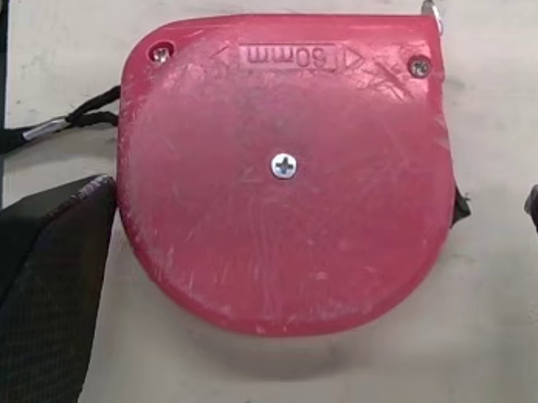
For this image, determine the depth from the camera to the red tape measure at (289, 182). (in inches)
3.6 inches
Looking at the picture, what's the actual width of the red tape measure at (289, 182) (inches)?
2.1 inches
